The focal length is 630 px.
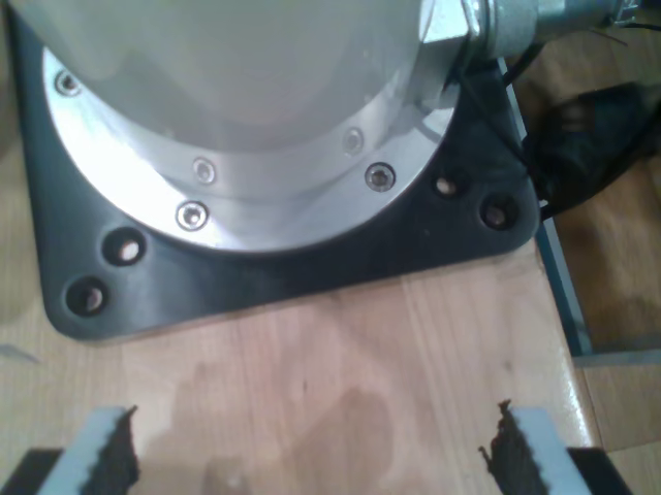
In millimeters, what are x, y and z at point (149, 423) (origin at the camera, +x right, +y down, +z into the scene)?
(-51, 48, 178)

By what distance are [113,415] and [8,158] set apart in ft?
0.333

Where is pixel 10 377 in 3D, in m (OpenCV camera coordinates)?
(-0.091, 0.036, 0.180)

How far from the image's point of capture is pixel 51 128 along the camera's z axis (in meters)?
0.188

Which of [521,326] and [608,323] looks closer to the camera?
[521,326]

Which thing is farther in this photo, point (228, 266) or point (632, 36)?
point (632, 36)

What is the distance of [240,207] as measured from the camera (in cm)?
17.4

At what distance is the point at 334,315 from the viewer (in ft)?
0.607

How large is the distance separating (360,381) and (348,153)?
0.214ft

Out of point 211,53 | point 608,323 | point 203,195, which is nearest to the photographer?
point 211,53

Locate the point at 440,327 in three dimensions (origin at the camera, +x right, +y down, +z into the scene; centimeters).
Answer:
(3.2, 2.2, 18.5)

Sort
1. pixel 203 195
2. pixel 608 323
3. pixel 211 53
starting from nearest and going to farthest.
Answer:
pixel 211 53 → pixel 203 195 → pixel 608 323

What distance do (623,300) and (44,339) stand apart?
0.848m

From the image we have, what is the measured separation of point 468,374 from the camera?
18.3 centimetres

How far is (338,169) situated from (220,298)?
5.0 centimetres

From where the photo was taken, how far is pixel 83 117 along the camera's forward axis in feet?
0.587

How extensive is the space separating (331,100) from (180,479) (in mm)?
111

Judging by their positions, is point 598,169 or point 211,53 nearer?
point 211,53

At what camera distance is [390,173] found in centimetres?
17.7

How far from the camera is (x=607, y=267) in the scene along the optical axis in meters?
0.884

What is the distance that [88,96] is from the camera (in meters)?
0.180

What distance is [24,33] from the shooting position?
195 millimetres

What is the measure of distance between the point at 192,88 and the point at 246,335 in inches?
3.33
